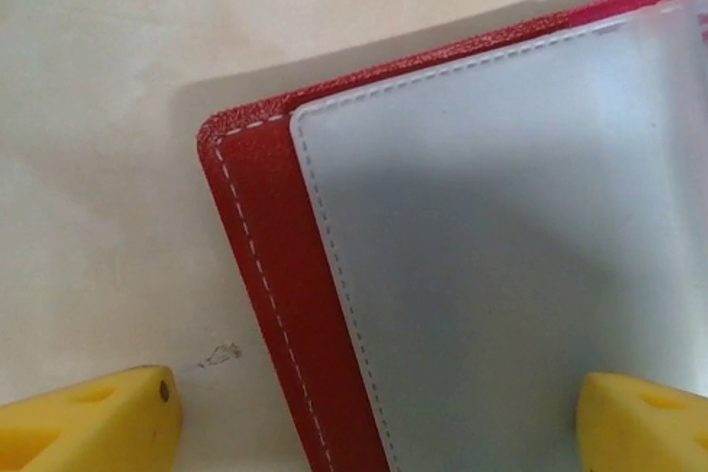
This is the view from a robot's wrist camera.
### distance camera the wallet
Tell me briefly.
The camera is 9.1 centimetres from the wallet.

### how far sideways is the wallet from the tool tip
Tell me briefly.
Roughly 1.6 centimetres right for the wallet.

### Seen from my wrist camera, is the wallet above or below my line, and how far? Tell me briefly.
2.7 centimetres up relative to the gripper axis.

